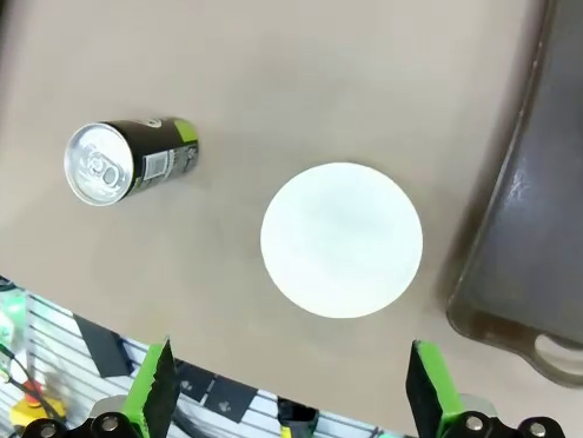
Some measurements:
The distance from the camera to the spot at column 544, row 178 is 30 cm.
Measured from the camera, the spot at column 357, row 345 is 36 cm away.
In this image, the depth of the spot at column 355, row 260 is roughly 29 cm.
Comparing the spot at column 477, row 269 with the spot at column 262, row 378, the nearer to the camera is the spot at column 477, row 269.
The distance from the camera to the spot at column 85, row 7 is 33 cm.
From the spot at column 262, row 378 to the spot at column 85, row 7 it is 39 cm.
